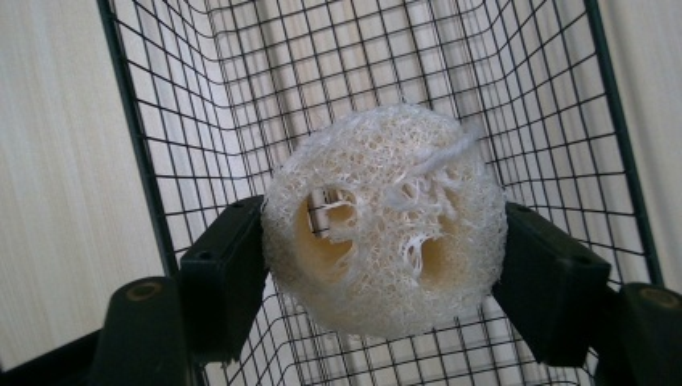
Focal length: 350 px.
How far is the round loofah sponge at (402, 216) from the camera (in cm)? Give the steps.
True span ≈ 5.3 cm
Opposite edges: (272, 273), (492, 178)
Apparent span = √((492 - 272)² + (273 - 178)²) = 240 px
Depth = focal length × true span / apparent span = 350 × 5.3 / 240 = 7.7 cm
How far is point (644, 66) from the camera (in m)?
0.172
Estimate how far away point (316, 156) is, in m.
0.070
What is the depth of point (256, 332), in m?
0.194
